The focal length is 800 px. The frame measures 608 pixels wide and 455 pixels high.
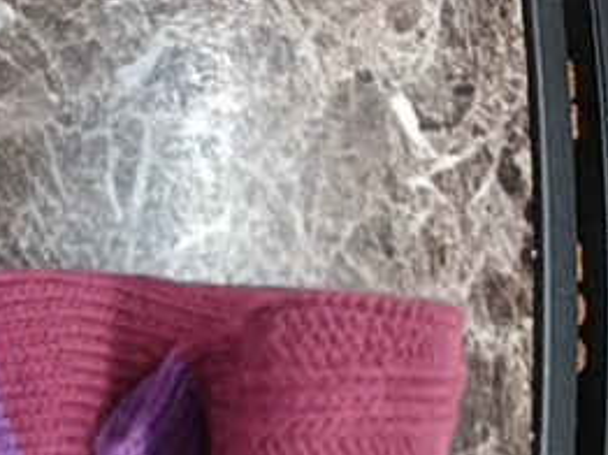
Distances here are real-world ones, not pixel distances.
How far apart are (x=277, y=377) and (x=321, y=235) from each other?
4.5 centimetres

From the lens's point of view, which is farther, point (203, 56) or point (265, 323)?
point (203, 56)

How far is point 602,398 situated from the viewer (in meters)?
0.137

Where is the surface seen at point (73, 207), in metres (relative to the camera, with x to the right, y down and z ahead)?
(-0.029, -0.003, 0.099)

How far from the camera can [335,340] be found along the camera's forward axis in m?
0.072

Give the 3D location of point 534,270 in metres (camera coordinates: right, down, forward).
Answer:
(0.039, 0.007, 0.133)

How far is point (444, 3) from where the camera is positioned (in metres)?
0.133

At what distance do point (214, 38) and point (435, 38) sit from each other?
40 mm

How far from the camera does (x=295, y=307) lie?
7.3cm

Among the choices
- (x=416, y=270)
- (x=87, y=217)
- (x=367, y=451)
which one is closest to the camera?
(x=367, y=451)

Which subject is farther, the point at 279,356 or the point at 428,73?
the point at 428,73

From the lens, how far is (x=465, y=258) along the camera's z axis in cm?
12.6

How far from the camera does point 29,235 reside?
96mm

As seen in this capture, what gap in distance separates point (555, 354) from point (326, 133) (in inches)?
2.18

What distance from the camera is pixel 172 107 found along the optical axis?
0.108 meters

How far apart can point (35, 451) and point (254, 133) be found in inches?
2.17

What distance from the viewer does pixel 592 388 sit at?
0.456ft

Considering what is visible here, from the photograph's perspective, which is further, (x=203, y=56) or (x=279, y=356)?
(x=203, y=56)

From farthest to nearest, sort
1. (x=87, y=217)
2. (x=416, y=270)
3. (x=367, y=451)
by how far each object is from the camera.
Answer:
(x=416, y=270) > (x=87, y=217) > (x=367, y=451)

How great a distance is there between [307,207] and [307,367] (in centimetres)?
4.6

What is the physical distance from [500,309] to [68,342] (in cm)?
7.3

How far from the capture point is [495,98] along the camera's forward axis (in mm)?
135

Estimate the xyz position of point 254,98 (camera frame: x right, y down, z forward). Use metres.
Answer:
(-0.007, -0.019, 0.114)
